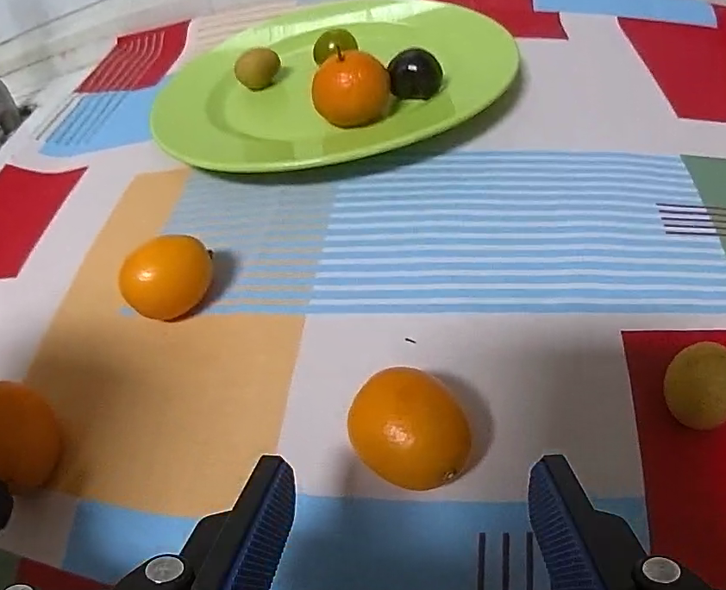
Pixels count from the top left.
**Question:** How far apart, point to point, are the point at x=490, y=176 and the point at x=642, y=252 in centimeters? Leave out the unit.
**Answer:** 7.6

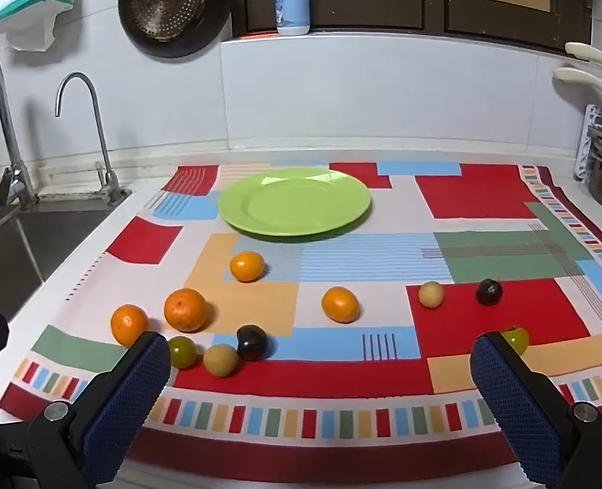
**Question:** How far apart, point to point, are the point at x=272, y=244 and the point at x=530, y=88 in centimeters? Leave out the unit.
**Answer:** 54.9

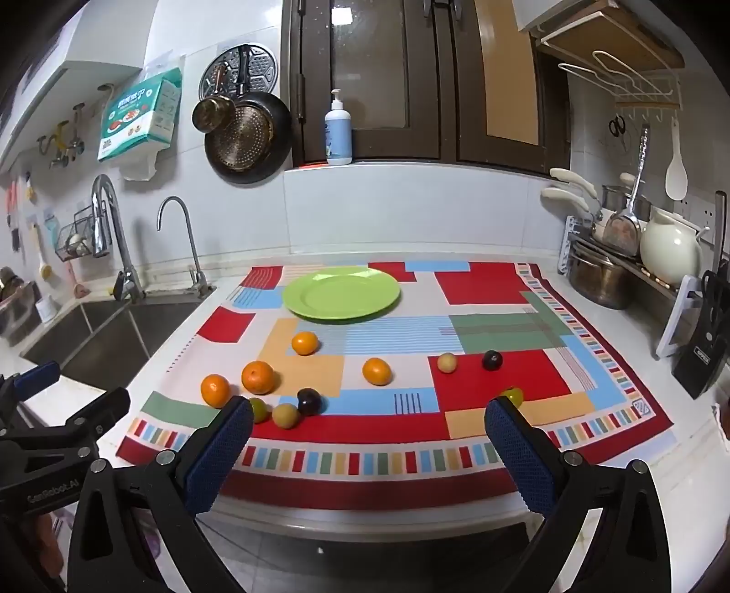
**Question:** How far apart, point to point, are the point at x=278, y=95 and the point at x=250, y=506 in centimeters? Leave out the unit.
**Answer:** 71.6

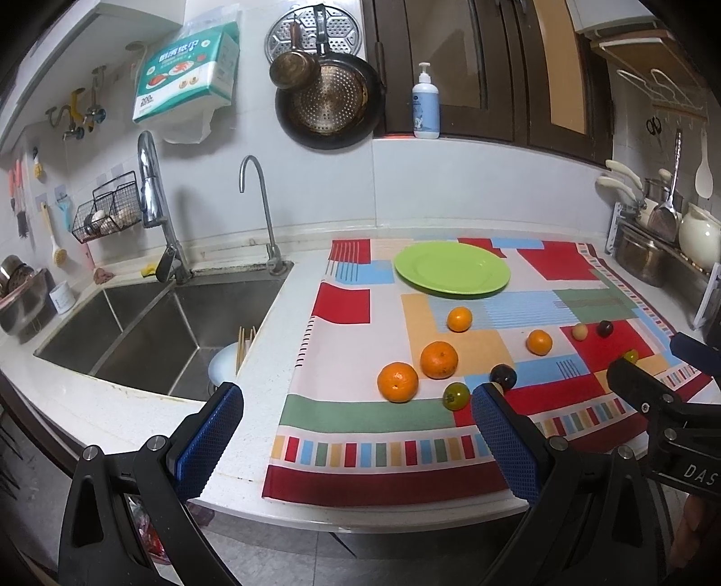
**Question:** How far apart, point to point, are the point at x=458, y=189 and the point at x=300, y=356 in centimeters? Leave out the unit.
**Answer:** 50.2

